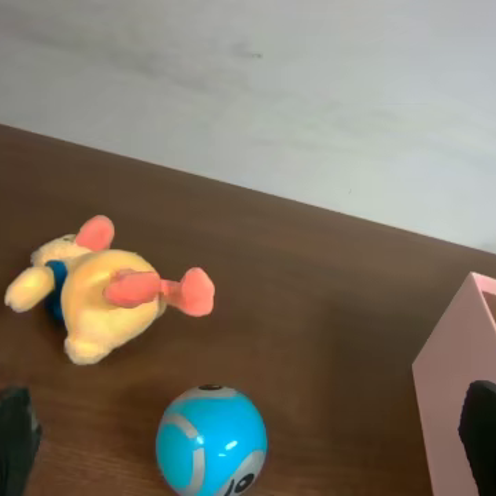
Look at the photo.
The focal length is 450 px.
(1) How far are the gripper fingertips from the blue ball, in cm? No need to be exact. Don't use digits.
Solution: thirteen centimetres
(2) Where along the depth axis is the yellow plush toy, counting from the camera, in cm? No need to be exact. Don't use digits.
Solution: twenty-five centimetres
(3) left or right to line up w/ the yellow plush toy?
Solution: left
